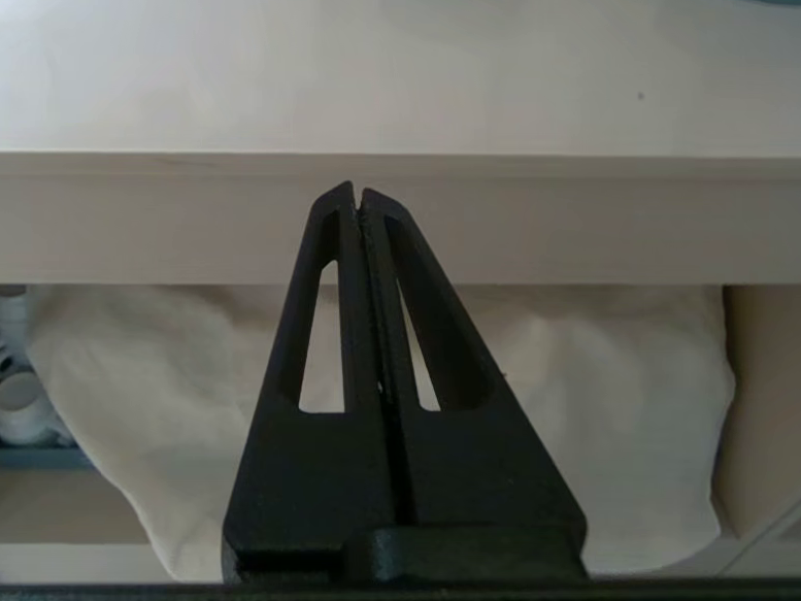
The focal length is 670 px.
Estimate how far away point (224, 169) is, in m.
0.340
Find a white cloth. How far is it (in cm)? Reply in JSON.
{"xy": [145, 352], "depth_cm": 64.8}
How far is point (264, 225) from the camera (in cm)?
36.7
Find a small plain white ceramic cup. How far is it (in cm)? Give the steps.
Pixel: (26, 422)
Edge pixels: (2, 380), (40, 445)
Apparent span = √((40 − 2)² + (445 − 380)²) = 75 px
True span ≈ 8.0 cm
Distance = focal length × true span / apparent span = 670 × 8.0 / 75 = 71.5 cm
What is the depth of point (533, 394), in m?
0.620
